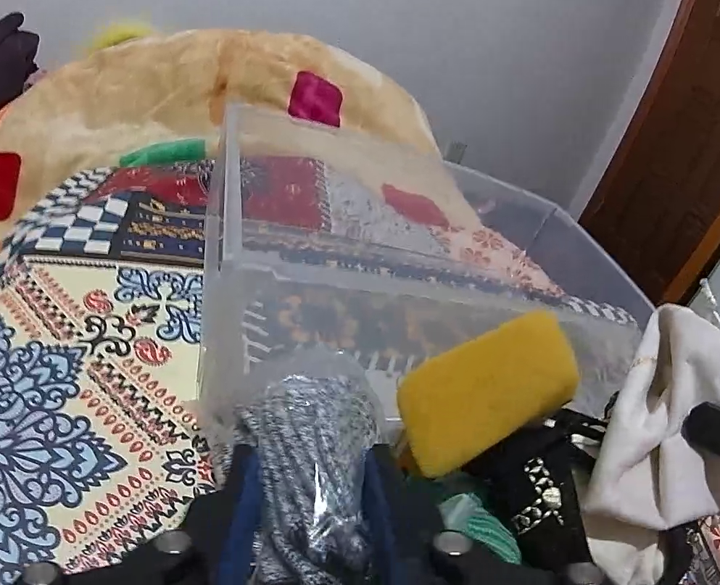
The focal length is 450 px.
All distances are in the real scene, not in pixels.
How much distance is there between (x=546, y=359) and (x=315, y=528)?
9.1cm

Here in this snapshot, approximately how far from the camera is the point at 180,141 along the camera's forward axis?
45.3cm

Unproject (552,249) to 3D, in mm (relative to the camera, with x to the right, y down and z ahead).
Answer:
(151, -37, 326)

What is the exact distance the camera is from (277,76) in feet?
1.955

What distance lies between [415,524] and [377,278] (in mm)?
74

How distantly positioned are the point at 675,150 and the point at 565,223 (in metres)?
1.934

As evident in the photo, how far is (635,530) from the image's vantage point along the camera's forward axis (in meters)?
0.129

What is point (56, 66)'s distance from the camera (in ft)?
3.405

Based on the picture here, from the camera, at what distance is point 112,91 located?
510 mm

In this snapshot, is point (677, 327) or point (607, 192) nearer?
point (677, 327)

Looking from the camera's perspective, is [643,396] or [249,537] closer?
[249,537]

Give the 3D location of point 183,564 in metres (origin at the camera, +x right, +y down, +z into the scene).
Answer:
(-0.031, 0.048, 0.064)

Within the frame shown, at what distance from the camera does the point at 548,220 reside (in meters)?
0.332

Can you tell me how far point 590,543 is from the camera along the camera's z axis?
0.432ft

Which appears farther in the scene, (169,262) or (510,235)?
(510,235)

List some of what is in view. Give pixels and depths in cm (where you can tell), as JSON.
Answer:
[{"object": "clear plastic bin", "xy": [387, 227]}, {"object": "clear plastic bag", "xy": [315, 451]}, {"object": "yellow sponge", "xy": [489, 386], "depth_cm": 13.8}, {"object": "cloth", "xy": [670, 415], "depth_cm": 14.2}]

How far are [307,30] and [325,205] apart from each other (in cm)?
128.9

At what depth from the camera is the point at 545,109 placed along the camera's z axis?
69.52 inches
